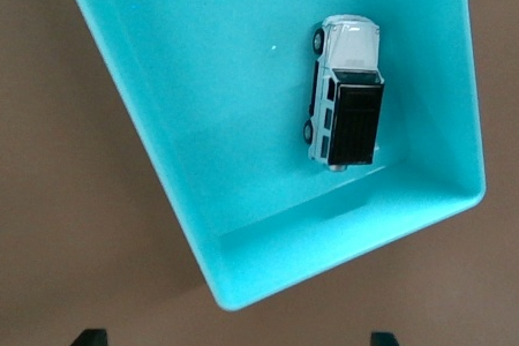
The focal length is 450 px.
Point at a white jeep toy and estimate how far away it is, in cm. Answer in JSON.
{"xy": [340, 130], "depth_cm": 37.2}
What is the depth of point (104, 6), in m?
0.305
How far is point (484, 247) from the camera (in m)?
0.539
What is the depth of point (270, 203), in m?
0.440
